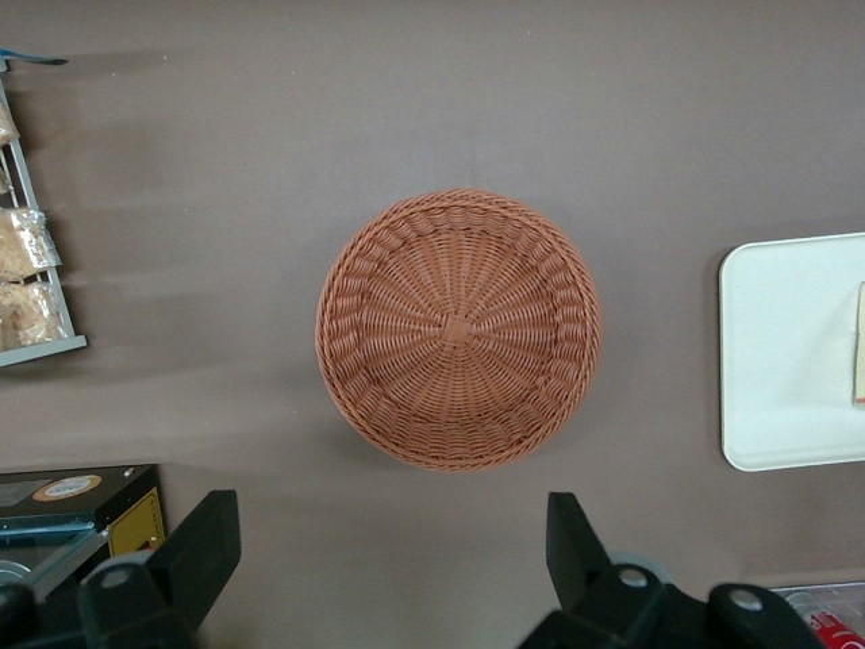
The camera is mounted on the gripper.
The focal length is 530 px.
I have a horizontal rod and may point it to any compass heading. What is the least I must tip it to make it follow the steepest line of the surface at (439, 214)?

approx. 60 degrees

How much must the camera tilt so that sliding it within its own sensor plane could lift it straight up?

approx. 82 degrees

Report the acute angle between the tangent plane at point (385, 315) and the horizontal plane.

approx. 0 degrees

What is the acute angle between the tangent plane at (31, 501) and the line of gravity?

approx. 3 degrees

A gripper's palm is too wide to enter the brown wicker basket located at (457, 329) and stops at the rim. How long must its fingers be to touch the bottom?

approx. 45 millimetres

